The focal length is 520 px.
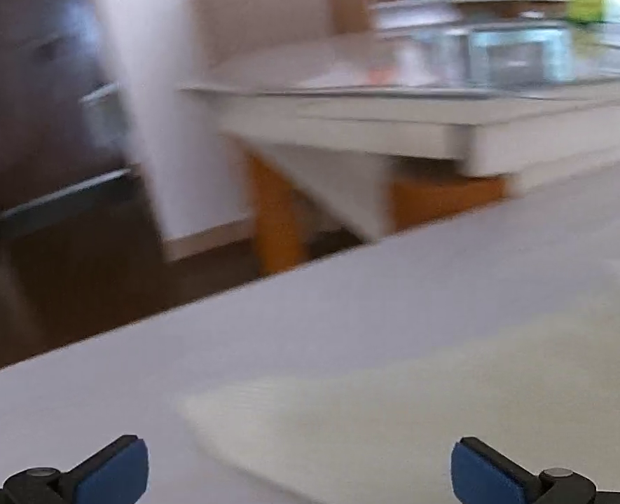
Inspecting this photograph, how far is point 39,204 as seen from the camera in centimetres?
305.8

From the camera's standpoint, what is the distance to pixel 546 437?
0.187 m

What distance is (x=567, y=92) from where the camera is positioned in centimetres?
36.8

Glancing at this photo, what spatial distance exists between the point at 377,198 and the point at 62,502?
0.418m

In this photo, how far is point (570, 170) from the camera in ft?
1.391

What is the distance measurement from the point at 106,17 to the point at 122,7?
0.063m

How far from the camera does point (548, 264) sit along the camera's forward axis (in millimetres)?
312

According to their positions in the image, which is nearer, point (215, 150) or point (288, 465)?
point (288, 465)

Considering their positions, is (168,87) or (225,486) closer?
(225,486)

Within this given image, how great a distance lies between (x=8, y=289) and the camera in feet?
6.700

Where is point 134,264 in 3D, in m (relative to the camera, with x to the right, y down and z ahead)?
(-0.697, 0.040, 2.013)

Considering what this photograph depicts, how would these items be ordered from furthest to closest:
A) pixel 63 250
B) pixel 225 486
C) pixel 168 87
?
pixel 63 250
pixel 168 87
pixel 225 486

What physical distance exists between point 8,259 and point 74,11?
155.9 cm

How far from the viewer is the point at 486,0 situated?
1607mm

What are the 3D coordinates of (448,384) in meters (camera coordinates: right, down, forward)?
(0.064, 0.060, 0.229)

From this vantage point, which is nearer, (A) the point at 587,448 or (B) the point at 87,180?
(A) the point at 587,448

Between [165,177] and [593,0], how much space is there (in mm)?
1472

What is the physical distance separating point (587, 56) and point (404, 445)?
528mm

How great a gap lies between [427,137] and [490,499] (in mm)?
308

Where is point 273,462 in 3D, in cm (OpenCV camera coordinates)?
(-1.5, 8.8, 20.7)

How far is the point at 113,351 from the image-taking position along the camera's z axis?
0.997ft

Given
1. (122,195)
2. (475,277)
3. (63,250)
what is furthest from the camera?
(122,195)

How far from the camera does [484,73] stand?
43.3 centimetres
